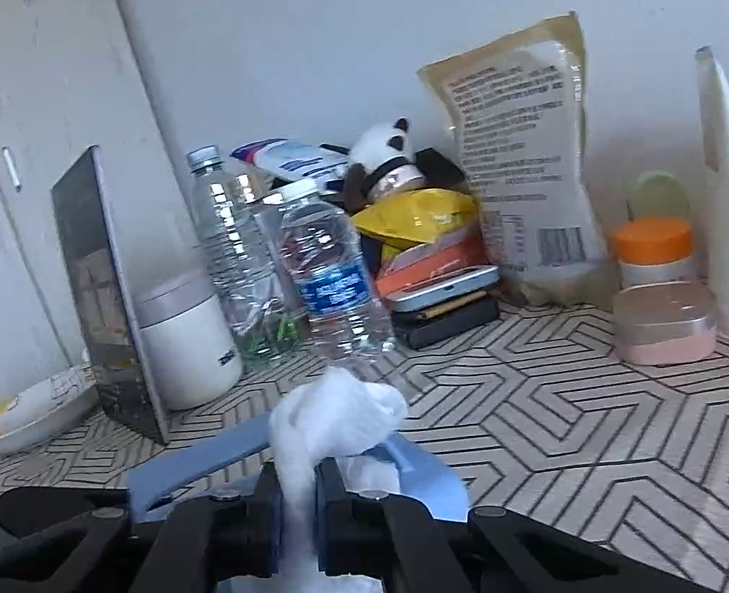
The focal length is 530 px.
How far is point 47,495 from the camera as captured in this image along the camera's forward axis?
18.5 centimetres

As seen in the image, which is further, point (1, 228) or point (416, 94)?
point (1, 228)

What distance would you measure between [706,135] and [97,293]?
48.8cm

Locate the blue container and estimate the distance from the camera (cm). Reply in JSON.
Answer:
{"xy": [198, 467], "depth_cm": 15.4}

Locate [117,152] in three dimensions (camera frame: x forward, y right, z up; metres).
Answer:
(1.013, -0.508, 0.317)

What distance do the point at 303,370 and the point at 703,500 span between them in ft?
1.167

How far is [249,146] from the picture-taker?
2.327 ft

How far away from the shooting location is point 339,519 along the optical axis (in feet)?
0.312

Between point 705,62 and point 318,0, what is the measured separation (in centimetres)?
55.3

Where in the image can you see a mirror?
(104,288)

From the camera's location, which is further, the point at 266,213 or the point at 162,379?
the point at 266,213

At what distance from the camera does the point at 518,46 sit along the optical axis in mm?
378

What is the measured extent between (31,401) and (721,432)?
0.714 metres

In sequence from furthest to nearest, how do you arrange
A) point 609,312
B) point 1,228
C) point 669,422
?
point 1,228
point 609,312
point 669,422

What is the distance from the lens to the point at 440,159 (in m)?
0.596

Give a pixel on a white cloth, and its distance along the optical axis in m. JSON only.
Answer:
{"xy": [334, 424], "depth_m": 0.132}

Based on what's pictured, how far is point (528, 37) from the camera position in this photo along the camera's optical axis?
1.209ft

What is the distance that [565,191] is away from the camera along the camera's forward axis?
0.380m

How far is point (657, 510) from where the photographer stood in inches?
7.58

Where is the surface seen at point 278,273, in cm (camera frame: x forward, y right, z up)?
(51.2, -8.2, 2.3)
